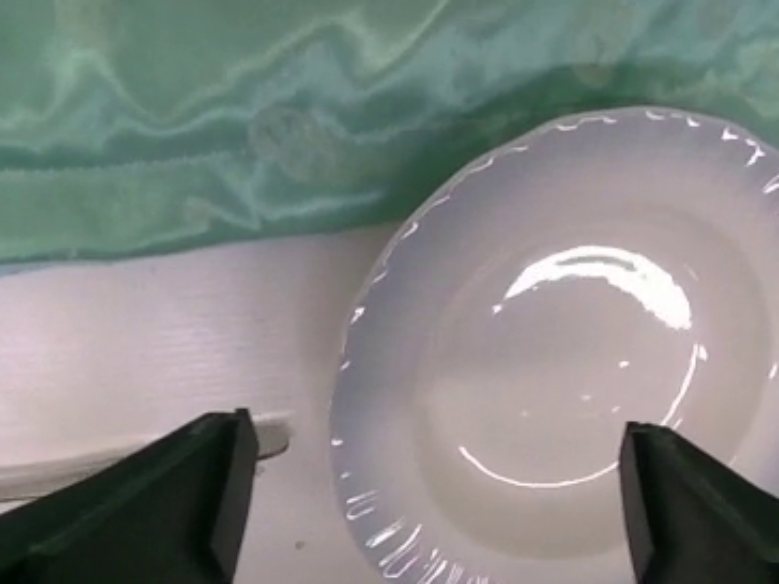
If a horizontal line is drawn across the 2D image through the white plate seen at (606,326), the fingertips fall below it.
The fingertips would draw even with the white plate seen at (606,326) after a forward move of 13.4 cm.
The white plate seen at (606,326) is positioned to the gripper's right.
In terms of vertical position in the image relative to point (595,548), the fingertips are further up.
